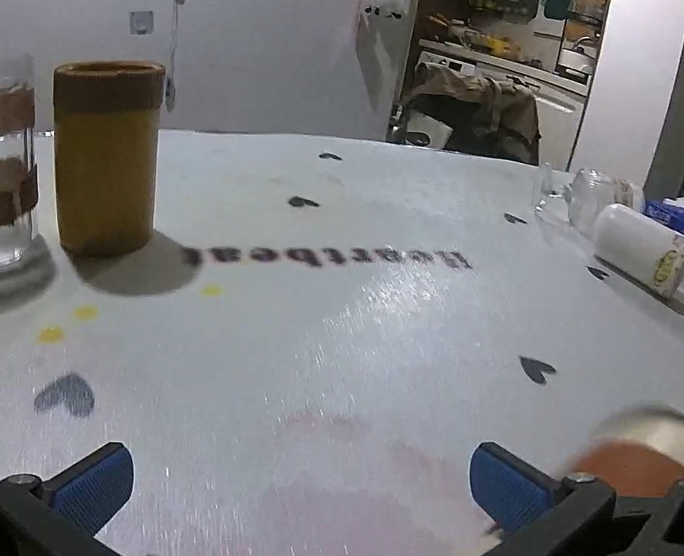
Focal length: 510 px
What's the camera's distance to the surface at (180, 343)? -> Roughly 24.3 cm
Quick one: depth of the surface at (261, 499)? -> Roughly 17.1 cm
Less than 20 cm between the lens and the surface at (30, 113)? -> No
Which of the surface at (431, 374) and the surface at (544, 85) is at the greater distance from the camera? -> The surface at (544, 85)
Report the point-to-point distance between the surface at (544, 85) and the surface at (261, 499). -> Roughly 240.0 cm
Any idea how far the surface at (496, 70) is from the surface at (14, 203)? -> Roughly 267.0 cm
So how far away from us is the surface at (14, 203) in this picture? -> Roughly 26.7 cm
